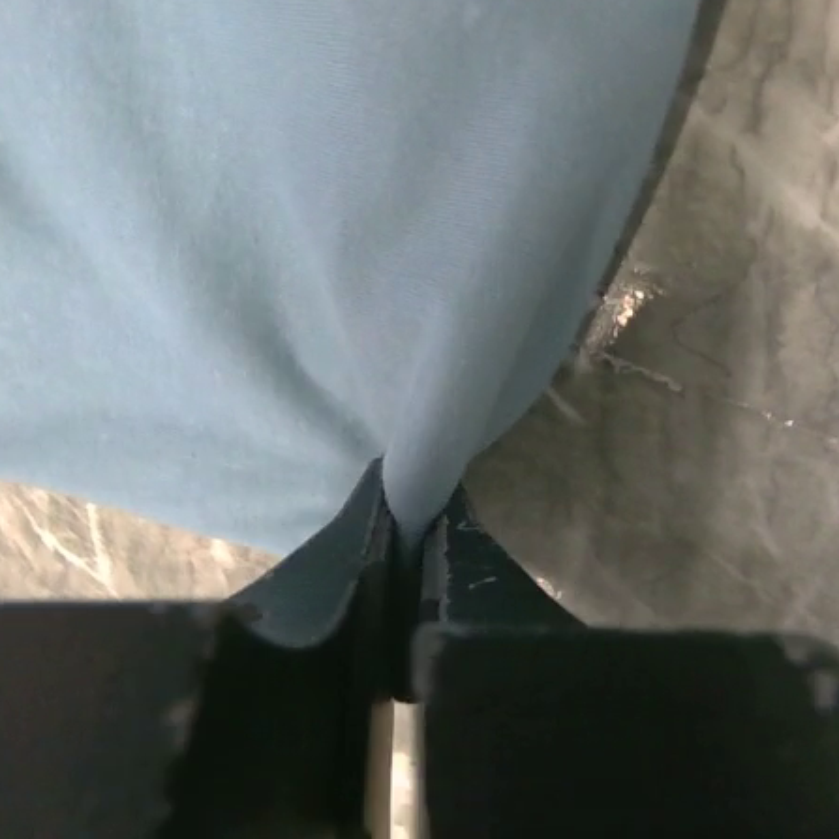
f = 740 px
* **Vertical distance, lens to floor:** 0.136 metres
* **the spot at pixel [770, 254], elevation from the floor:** 0.000 metres
